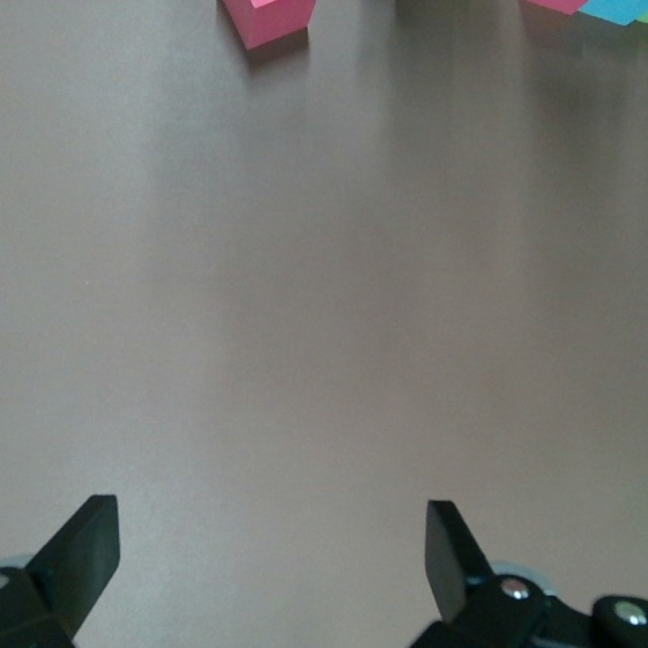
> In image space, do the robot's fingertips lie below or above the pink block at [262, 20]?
Below.
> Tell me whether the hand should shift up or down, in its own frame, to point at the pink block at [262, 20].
Up.
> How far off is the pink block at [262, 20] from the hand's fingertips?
15.4 in.
